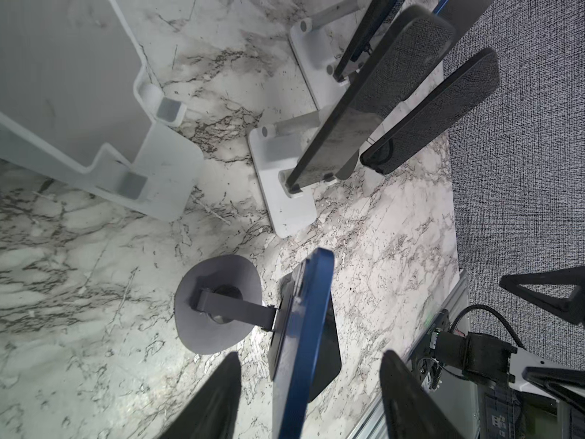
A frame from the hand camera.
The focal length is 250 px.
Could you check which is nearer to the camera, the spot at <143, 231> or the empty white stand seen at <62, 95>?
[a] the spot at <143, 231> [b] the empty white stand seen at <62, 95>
b

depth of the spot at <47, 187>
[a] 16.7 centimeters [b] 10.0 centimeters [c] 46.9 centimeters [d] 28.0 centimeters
a

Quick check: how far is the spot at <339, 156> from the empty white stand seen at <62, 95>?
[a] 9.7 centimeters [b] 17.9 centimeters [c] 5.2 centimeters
b

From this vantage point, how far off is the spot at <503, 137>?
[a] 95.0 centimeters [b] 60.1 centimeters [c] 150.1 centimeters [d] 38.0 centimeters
b

